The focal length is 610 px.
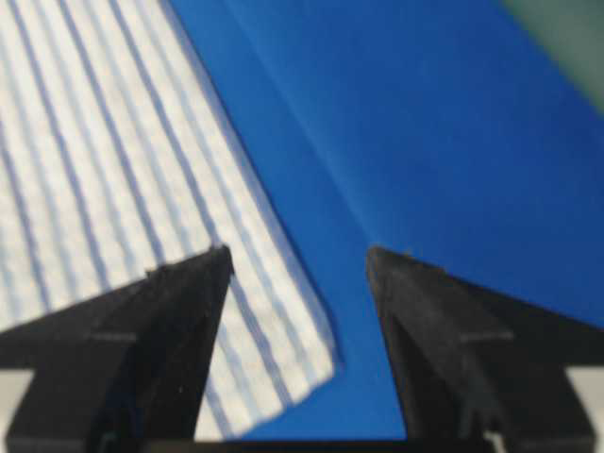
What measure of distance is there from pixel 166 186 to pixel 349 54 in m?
0.12

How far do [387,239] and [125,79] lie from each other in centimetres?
16.6

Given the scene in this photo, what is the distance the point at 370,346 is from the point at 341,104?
12.9 cm

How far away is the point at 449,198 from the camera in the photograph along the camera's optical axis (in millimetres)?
295

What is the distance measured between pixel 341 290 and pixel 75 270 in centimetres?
12.3

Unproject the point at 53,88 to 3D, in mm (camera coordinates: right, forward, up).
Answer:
(-131, 329, 79)

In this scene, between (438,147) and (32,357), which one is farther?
(438,147)

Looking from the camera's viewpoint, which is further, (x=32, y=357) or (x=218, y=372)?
(x=218, y=372)

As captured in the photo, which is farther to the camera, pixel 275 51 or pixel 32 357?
pixel 275 51

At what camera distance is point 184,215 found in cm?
29.4

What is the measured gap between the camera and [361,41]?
0.34 meters

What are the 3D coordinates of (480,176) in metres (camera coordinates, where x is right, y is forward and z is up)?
(0.089, 0.300, 0.029)

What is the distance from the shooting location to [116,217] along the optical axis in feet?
0.96

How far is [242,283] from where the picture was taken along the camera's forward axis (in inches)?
10.99

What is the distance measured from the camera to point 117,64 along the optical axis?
0.34 m

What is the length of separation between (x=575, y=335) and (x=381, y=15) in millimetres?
295

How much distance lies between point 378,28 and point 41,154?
0.19m

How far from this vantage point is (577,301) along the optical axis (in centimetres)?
27.2

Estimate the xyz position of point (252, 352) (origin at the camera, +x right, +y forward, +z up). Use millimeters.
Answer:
(-20, 265, -51)

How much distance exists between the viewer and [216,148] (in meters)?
0.31

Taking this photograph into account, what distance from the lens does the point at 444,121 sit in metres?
0.32
